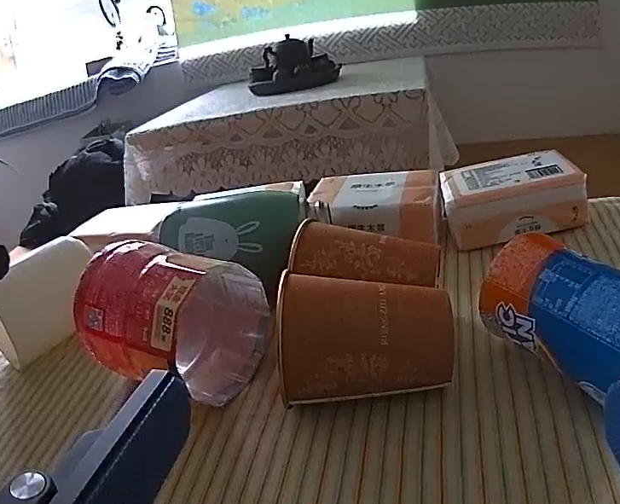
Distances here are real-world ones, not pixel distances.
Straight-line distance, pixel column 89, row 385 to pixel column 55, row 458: 0.070 meters.
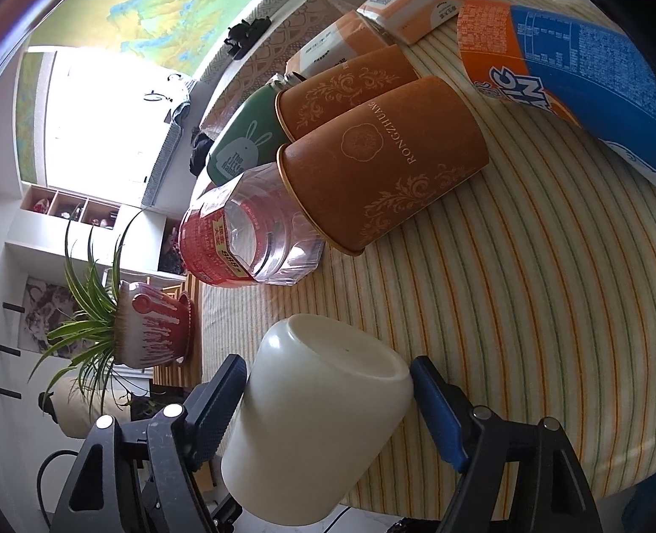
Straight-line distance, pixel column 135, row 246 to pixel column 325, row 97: 2.568 meters.
